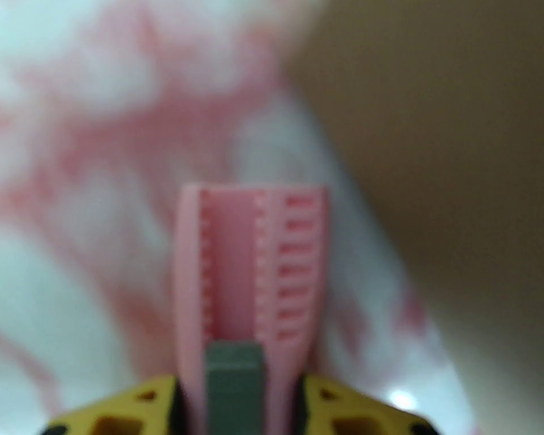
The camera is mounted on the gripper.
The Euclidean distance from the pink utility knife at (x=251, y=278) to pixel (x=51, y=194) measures 56 millimetres.
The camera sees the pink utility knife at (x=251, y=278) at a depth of 80 millimetres.
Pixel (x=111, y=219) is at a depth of 88 millimetres.
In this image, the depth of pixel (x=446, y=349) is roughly 96 millimetres.
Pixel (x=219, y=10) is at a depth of 88 millimetres.
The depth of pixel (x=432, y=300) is 87 millimetres.
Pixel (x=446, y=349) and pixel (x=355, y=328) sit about 30 millimetres from each other.
